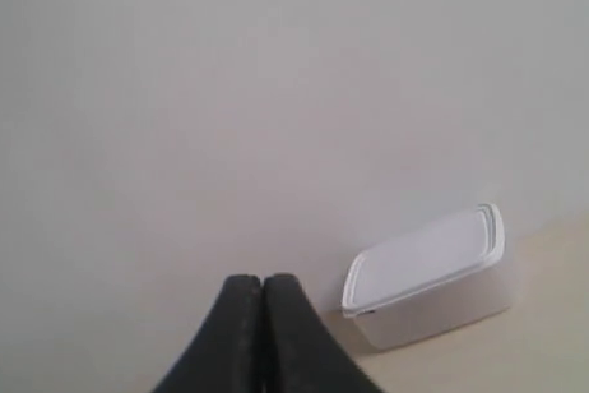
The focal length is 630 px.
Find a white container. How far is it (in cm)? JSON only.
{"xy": [440, 277], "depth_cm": 63.9}
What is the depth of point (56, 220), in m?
0.880
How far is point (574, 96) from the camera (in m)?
0.650
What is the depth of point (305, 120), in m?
0.733
